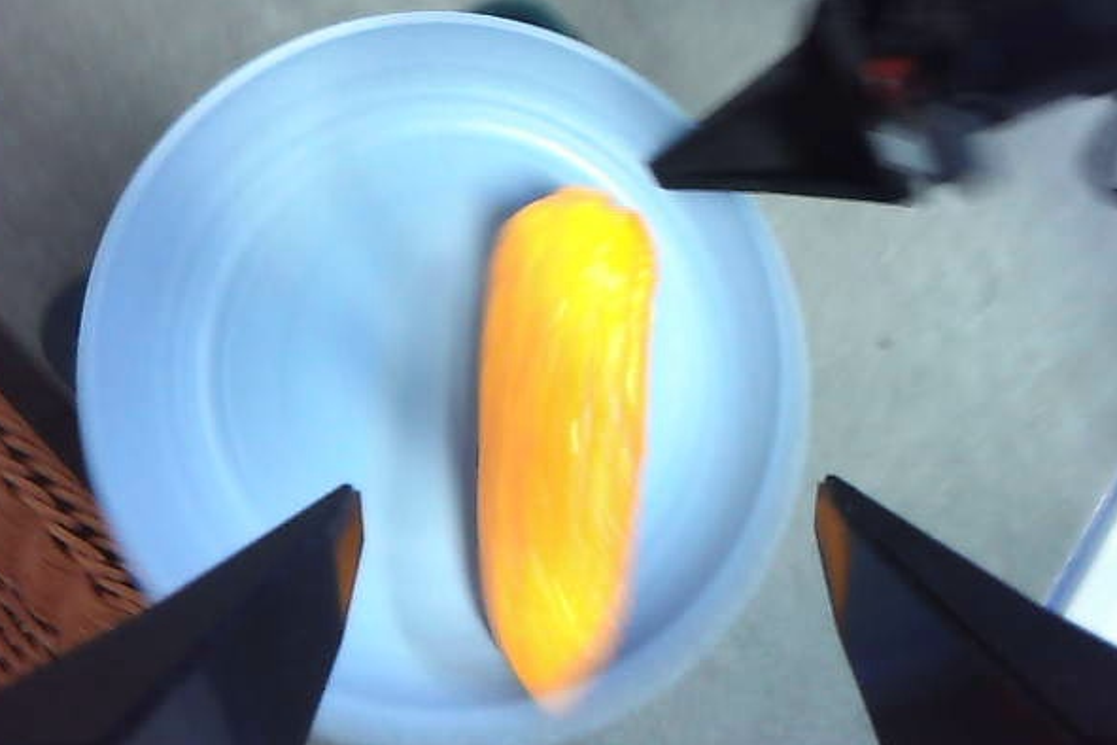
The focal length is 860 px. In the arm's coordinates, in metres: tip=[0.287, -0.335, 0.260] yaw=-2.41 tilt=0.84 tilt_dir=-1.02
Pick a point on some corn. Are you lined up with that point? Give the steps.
Corn: at (562, 432)
Going straight down, the gripper lands at: (513, 603)
Offset right in the image ~ 0.009 m
Offset up in the image ~ 0.040 m
Image right, in the arm's axes = (cos(yaw), sin(yaw)) = (cos(-2.41), sin(-2.41)) = (-0.744, -0.668)
Image up, in the arm's axes = (-sin(yaw), cos(yaw)) = (0.668, -0.744)
Move = offset right * image right + offset up * image up = 0.009 * (-0.744, -0.668) + 0.040 * (0.668, -0.744) = (0.020, -0.036) m
Goal = tip + move = (0.287, -0.335) + (0.020, -0.036) = (0.307, -0.371) m
Distance to move = sqrt(0.020**2 + (-0.036)**2) = 0.041 m
Lined up (within 0.02 m)? 0.041 >= 0.02, so no
